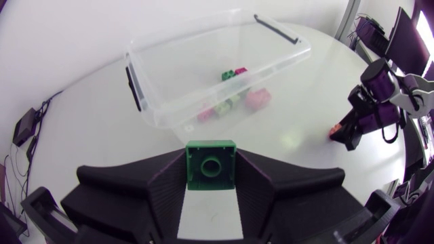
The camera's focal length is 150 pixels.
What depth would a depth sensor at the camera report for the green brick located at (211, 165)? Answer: Roughly 3.8 inches
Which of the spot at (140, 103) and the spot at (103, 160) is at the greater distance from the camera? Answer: The spot at (103, 160)
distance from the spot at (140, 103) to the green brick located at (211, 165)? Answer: Roughly 4.2 inches
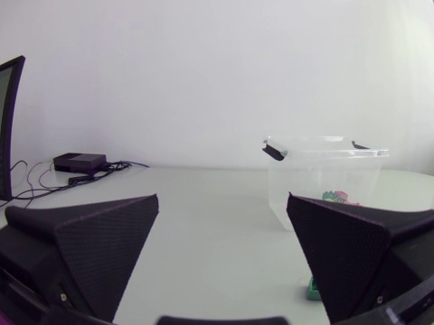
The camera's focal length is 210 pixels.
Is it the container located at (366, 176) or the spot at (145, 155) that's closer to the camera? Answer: The container located at (366, 176)
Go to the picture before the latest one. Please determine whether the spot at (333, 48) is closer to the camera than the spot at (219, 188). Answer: No
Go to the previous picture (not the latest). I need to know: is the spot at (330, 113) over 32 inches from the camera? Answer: No
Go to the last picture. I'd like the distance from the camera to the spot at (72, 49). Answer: Roughly 27.8 inches
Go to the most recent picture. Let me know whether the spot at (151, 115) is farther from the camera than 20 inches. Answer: Yes
